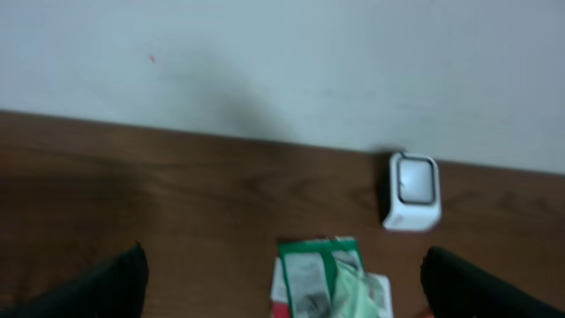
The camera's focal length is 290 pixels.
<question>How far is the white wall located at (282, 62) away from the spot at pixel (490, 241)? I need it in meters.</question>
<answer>Around 0.537 metres.</answer>
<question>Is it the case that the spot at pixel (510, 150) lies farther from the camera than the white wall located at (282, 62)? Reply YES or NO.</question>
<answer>YES</answer>
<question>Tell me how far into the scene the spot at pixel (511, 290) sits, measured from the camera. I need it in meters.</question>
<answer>Somewhere near 0.064 metres.</answer>
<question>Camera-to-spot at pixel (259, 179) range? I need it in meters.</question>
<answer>Close to 0.587 metres.</answer>
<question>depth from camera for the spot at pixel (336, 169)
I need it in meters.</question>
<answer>Depth: 0.629 metres.</answer>
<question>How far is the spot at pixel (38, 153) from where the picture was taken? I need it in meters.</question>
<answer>It's roughly 0.557 metres from the lens.</answer>
